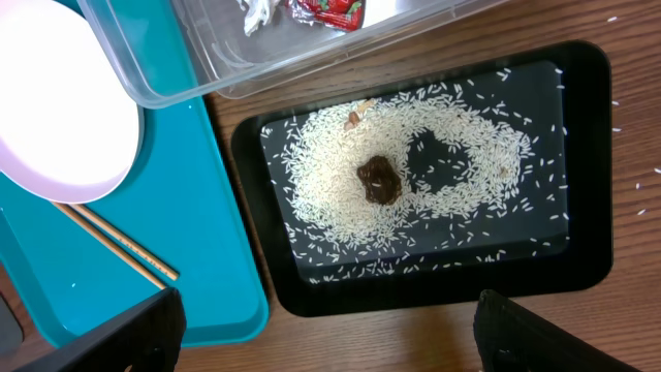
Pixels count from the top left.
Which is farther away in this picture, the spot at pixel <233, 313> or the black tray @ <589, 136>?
The spot at pixel <233, 313>

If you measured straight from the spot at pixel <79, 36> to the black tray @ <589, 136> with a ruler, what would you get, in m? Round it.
0.43 meters

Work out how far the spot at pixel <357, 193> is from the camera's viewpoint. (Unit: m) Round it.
0.30 meters

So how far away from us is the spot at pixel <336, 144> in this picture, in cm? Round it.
29 centimeters

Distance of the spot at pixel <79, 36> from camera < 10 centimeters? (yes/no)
No

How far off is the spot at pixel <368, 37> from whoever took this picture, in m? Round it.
0.26 meters

